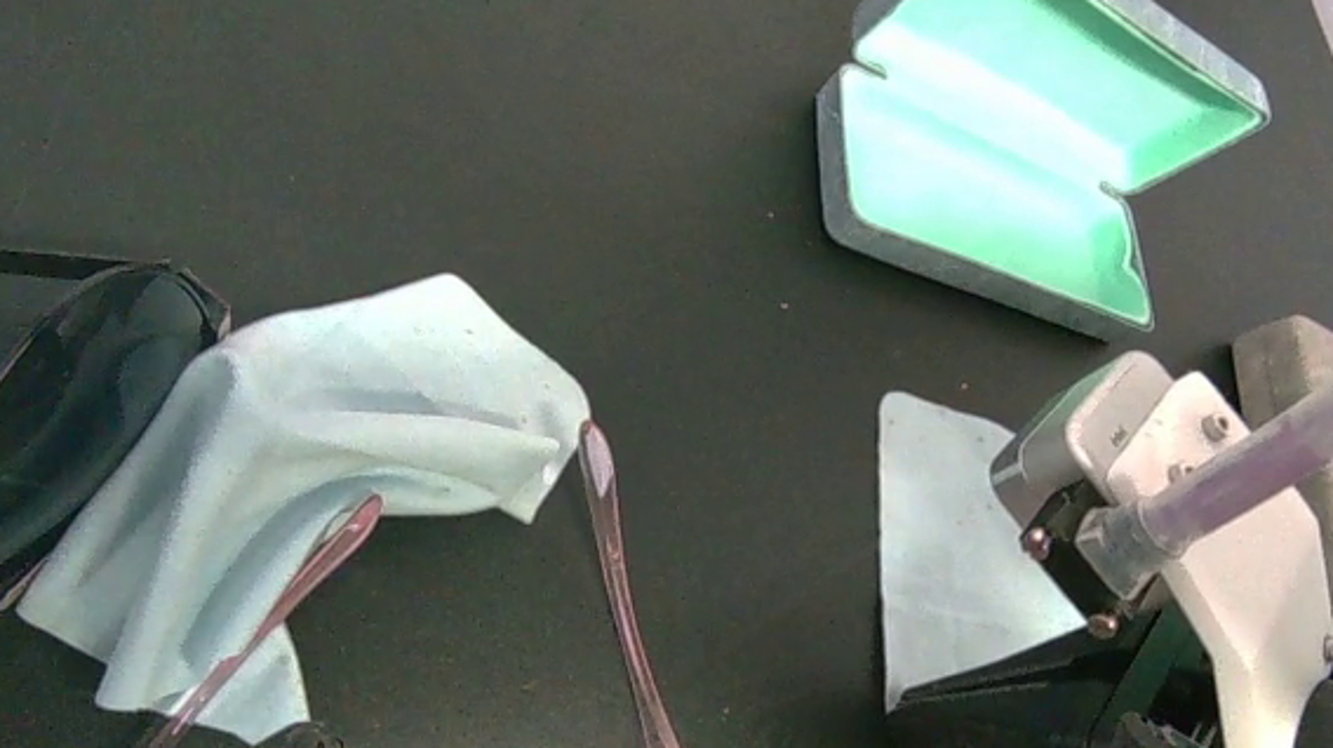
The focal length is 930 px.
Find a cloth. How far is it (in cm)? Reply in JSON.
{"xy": [405, 396], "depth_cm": 20.8}
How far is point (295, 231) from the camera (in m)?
0.211
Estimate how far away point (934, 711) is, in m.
0.241
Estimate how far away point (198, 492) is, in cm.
15.9
